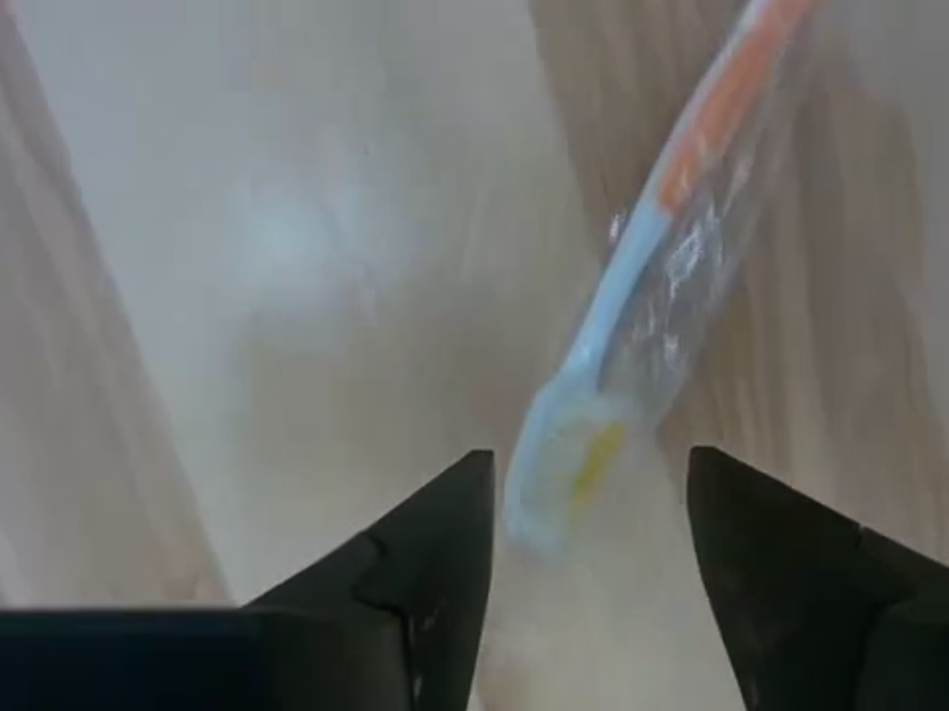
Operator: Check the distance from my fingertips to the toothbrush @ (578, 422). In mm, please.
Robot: About 20 millimeters.
